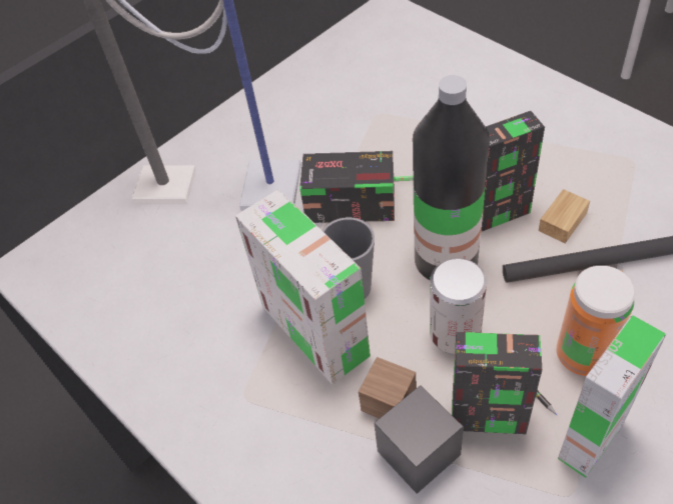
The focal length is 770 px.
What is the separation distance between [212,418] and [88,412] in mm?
641

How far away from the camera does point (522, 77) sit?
1.278 m

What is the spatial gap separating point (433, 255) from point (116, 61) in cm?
48.0

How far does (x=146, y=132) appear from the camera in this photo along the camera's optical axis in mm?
1095

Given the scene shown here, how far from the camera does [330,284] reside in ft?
2.684

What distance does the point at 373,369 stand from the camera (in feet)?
2.987

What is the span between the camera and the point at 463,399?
2.762ft

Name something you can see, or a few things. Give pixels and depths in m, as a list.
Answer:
- hammer [638, 251]: 1.014 m
- cube [385, 387]: 0.895 m
- box [306, 284]: 0.821 m

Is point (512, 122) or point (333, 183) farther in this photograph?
point (333, 183)

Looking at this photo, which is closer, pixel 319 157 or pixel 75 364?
pixel 75 364

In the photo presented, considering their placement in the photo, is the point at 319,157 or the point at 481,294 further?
the point at 319,157

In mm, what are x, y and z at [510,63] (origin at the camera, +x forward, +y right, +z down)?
(1303, 296, -322)

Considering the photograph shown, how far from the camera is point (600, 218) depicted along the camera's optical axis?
1082 mm

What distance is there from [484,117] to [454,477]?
23.64 inches

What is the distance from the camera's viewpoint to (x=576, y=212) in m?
1.058

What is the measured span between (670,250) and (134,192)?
775mm

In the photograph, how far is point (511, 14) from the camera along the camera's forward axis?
2.600m

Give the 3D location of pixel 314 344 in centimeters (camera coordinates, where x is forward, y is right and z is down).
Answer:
(91.7, -2.6, 11.1)
